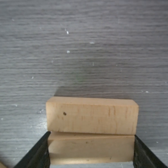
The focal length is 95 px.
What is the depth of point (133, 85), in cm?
8.6
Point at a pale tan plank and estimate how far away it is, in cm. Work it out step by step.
Position in the image: (90, 150)
Endpoints: (48, 148), (133, 150)
Apparent size = sqrt((133 - 48)**2 + (150 - 148)**2) = 85 px
Physical size ~ 6.9 cm
Distance from the camera = focal length * physical size / apparent size = 95 * 6.9 / 85 = 7.7 cm
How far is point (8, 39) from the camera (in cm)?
8.0
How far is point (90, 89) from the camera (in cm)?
8.8
